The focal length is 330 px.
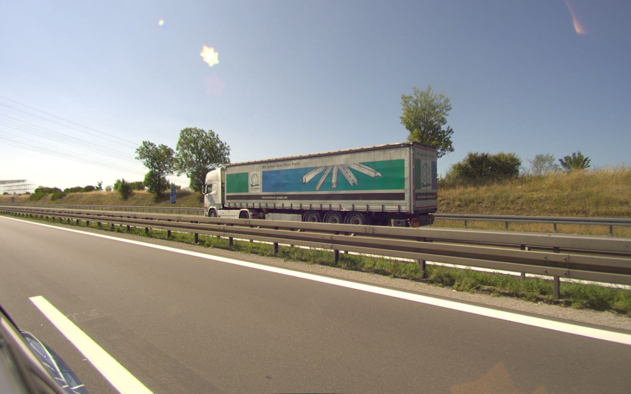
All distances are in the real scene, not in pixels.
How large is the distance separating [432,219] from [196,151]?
35.5m

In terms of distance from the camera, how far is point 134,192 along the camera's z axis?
62030 mm

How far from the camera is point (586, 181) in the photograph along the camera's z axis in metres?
19.5

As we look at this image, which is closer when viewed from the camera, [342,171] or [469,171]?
[469,171]

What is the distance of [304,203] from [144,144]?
1750 inches

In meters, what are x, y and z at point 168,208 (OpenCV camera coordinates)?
(-20.23, 1.71, 46.49)

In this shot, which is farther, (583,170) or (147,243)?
(583,170)

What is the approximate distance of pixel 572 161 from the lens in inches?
874

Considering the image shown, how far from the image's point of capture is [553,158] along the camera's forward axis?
23.2 meters

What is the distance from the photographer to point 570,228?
623 inches

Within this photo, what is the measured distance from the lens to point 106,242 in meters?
12.0

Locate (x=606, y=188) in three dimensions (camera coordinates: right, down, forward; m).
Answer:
(16.27, -0.37, 18.05)

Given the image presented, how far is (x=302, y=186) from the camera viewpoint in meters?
17.5

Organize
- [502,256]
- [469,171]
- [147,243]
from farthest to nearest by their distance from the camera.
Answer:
[469,171] > [147,243] > [502,256]

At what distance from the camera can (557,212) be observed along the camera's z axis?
17.9 metres

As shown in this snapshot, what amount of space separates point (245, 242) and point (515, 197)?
1744 cm

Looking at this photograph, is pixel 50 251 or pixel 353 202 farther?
pixel 353 202

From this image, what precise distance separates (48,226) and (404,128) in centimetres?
2582

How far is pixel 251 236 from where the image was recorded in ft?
28.7

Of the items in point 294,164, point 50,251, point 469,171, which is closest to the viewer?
point 50,251

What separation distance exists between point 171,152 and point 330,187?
43.1 metres

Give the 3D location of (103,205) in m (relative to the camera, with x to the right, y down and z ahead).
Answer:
(-40.06, 1.84, 63.36)

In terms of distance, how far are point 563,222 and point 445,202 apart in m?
7.16
